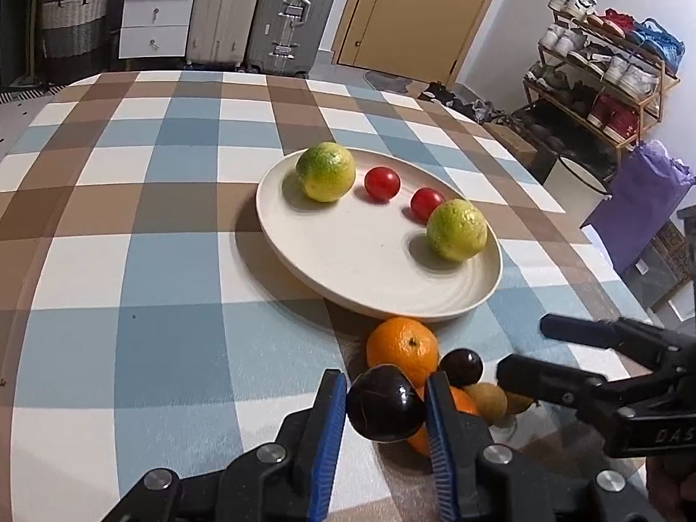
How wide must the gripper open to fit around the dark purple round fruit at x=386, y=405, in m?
about 0.024 m

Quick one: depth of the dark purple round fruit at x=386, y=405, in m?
about 0.118 m

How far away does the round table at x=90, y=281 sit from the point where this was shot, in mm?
about 183 mm

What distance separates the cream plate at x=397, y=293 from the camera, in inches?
about 10.4 in

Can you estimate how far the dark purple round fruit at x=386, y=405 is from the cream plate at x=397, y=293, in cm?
about 15.0 cm

